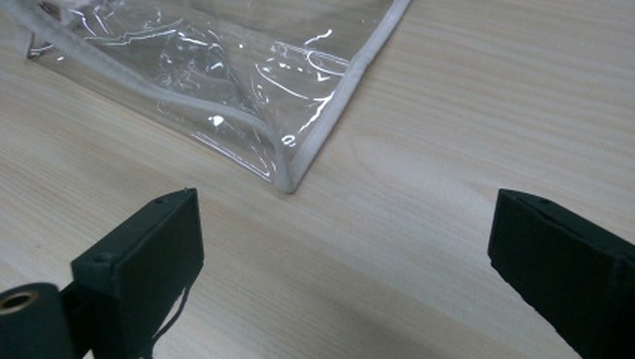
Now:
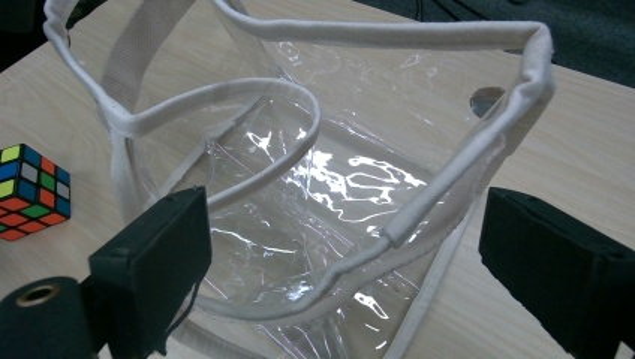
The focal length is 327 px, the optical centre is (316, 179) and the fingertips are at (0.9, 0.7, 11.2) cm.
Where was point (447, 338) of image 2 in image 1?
[385, 108]
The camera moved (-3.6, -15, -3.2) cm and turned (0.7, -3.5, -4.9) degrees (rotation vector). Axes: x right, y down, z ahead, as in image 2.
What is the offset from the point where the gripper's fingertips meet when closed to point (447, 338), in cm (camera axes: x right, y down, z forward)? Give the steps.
Same point in image 1: (385, 108)
Lens distortion: small
Without the rotation = (385, 108) rotated by (-0.7, 3.5, 4.9) degrees = (412, 118)
Shift in y = 118 - 338 = -220 px
Pixels from centre = 118 - 179 = -61 px
Depth = (focal length · move down - pixels from centre · move ahead) / shift = (327 · (-15) - (-61) · (-3.2)) / (-220) = (-4905 - 195.2) / (-220) = -5100.2 / (-220) = 23.2 cm
Right of the camera ≈ 9.3 cm
Down from the camera ≈ 11.5 cm
From the fingertips = (right, down, depth) - fingertips = (9.3, 11.5, 23.2) - (0.9, 0.7, 11.2) = (8.4, 10.8, 12.0) cm
Between the fingers? no
